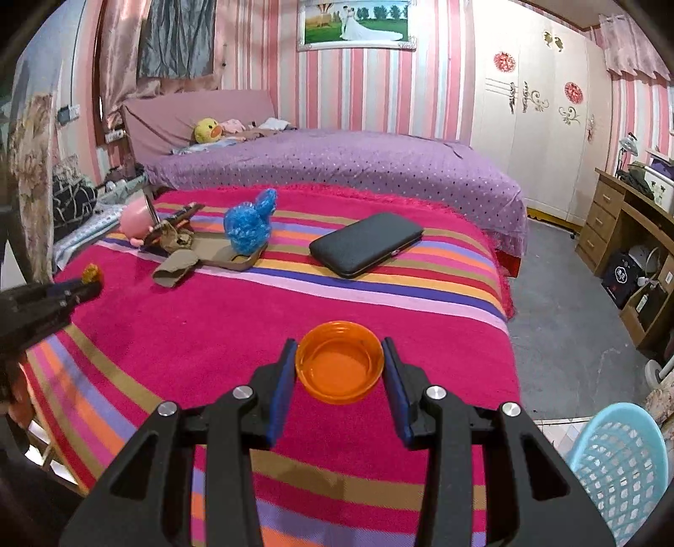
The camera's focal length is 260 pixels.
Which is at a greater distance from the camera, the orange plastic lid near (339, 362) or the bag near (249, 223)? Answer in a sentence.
Between the orange plastic lid near (339, 362) and the bag near (249, 223), the greater distance from the camera belongs to the bag.

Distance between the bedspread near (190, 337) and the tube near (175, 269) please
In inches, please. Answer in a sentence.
The bedspread near (190, 337) and the tube near (175, 269) sit about 4.1 in from each other.

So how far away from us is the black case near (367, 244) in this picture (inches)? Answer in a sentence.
Looking through the camera, the black case near (367, 244) is about 12.6 in away.

